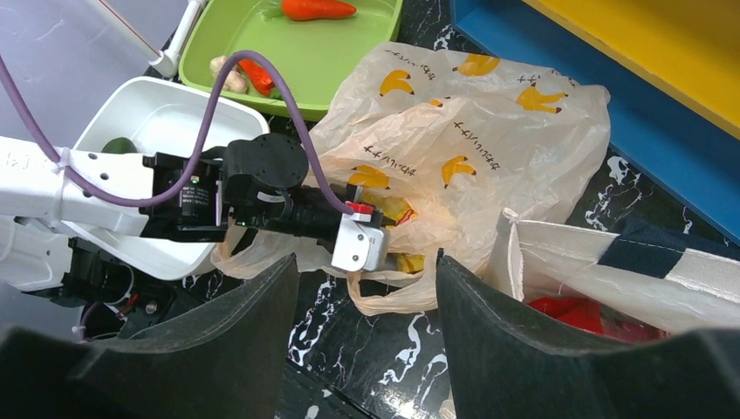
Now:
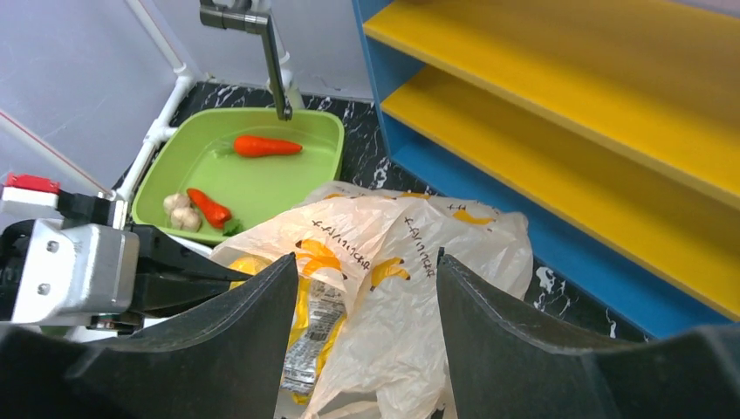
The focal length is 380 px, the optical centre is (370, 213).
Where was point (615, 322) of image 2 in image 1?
[692, 221]
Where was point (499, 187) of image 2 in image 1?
[580, 62]
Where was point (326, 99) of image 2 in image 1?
out of view
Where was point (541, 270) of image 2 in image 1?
[614, 159]
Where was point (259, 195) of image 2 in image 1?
[307, 63]
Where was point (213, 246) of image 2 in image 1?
[259, 110]
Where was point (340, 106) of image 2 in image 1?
out of view
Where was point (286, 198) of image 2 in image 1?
[336, 66]
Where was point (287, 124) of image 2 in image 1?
out of view
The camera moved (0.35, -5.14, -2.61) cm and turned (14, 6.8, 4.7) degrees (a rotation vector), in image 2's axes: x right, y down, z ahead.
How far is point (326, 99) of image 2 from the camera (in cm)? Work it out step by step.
In image 1: out of view, so can't triangulate
Estimated depth: about 82.6 cm
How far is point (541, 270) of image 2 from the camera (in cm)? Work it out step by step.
In image 1: (614, 159)
Lens distortion: small
Without the rotation = (614, 159) rotated by (-14, -6.8, -4.7) degrees = (551, 236)
Parallax in y = 236 - 270 = -34 px
Pixels from centre = 236 - 213 = 23 px
Depth = (focal length * move down - pixels from centre * move ahead) / parallax = (380 * (-5.14) - 23 * (-2.61)) / (-34) = (-1953.2 - (-60.03)) / (-34) = -1893.17 / (-34) = 55.7 cm
